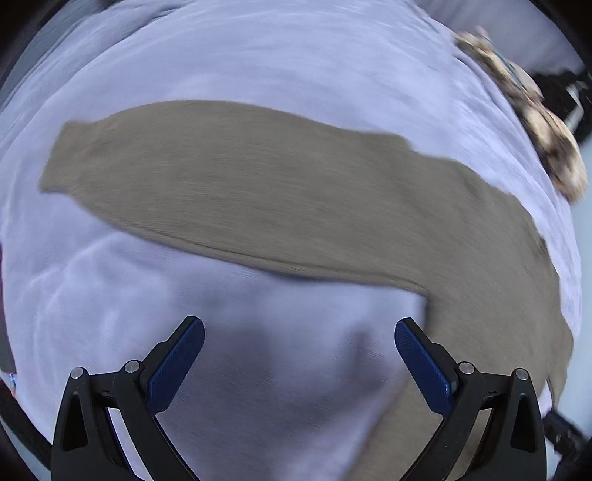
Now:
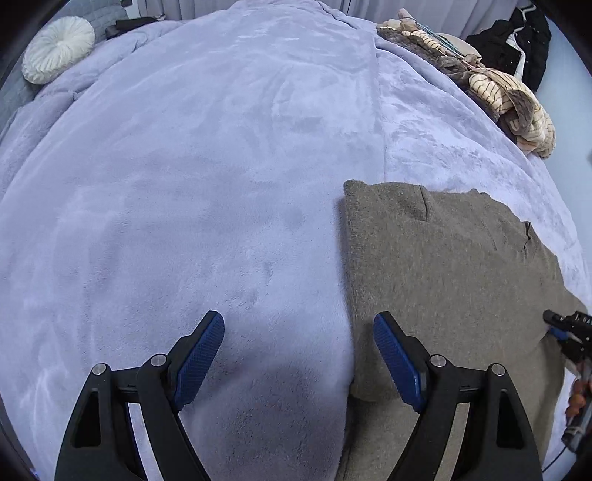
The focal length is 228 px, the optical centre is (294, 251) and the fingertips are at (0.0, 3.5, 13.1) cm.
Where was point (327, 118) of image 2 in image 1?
[417, 99]
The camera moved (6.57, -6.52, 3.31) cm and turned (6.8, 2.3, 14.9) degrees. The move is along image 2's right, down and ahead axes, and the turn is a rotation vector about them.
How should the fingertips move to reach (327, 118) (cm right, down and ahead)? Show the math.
In image 1: (417, 99)
Lens distortion: too large to triangulate
Depth ≈ 23.0 cm
Right of the camera ≈ 3.8 cm
Down from the camera ≈ -15.4 cm
Offset = (right, down, depth) − fingertips = (3.8, -15.4, 23.0) − (0.0, 3.5, 13.1) = (3.8, -18.9, 9.9) cm
Between the fingers? no
